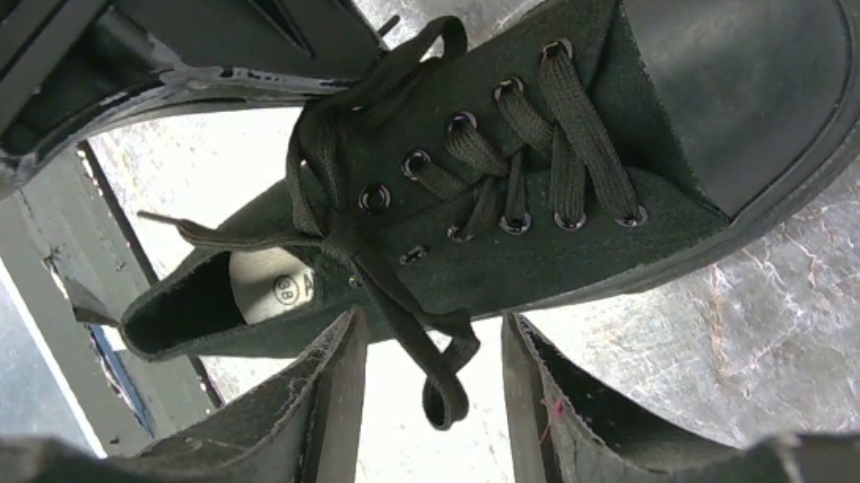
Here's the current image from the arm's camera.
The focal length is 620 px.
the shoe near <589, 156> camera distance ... 156 mm
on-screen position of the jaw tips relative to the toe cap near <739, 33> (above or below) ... Below
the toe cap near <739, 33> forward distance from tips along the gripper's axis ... 42 mm
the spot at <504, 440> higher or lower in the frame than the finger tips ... Lower
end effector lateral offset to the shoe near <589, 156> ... Right: 40 mm
